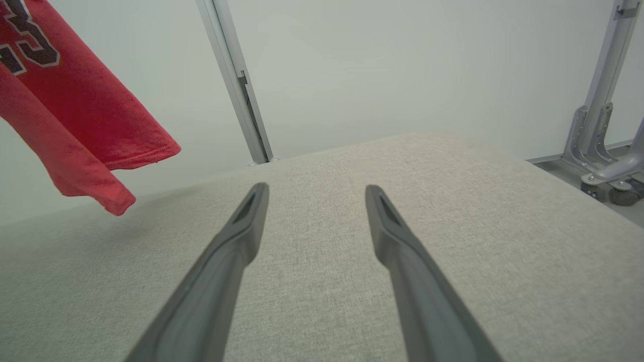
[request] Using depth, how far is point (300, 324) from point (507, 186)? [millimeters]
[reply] about 266mm
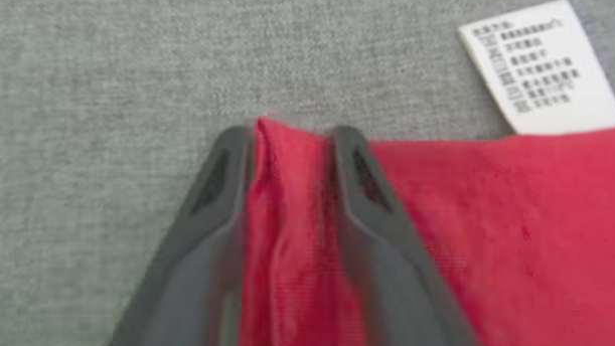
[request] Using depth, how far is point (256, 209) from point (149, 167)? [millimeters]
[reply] about 22mm
